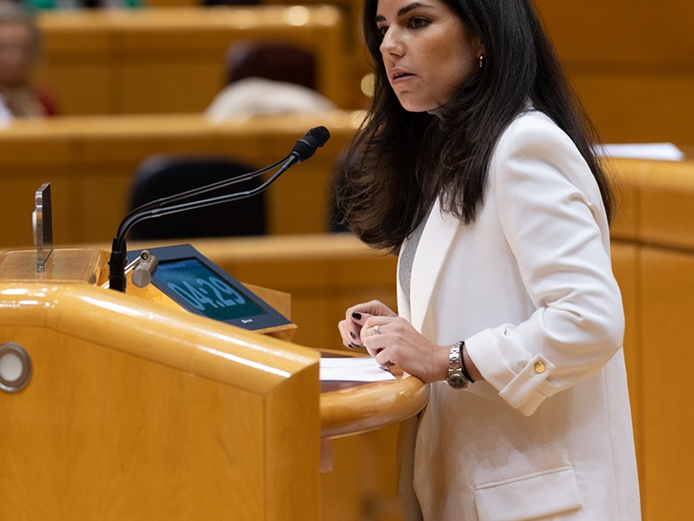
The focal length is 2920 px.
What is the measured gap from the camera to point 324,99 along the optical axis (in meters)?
11.1

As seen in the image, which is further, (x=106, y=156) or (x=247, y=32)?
(x=247, y=32)

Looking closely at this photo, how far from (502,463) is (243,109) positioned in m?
6.99

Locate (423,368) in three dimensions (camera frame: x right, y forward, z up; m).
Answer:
(0.08, 3.01, -0.11)

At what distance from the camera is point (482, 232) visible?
3050mm

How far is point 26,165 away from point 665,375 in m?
3.66

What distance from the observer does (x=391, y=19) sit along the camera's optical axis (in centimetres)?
312

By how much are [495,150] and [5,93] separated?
721 centimetres

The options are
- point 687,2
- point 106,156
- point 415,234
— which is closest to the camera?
point 415,234

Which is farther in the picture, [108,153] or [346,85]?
[346,85]

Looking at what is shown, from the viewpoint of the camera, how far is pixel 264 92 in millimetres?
10063

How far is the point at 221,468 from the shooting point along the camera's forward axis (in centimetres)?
265

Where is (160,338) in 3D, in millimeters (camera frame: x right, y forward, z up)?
(-172, 2691, -72)

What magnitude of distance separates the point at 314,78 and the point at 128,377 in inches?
345

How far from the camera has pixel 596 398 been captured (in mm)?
3161

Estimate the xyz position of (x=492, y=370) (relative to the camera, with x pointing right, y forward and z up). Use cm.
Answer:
(15, 295, -11)

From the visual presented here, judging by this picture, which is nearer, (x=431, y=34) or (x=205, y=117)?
(x=431, y=34)

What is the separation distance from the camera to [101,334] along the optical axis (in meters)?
2.73

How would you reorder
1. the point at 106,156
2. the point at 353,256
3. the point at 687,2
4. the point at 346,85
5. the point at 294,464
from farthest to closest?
the point at 346,85 > the point at 687,2 > the point at 106,156 > the point at 353,256 > the point at 294,464

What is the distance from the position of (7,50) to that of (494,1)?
7.11 metres

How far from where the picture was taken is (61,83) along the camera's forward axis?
1134 cm

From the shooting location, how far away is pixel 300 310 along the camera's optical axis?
6879 millimetres

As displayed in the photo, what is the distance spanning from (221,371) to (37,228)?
0.49 metres
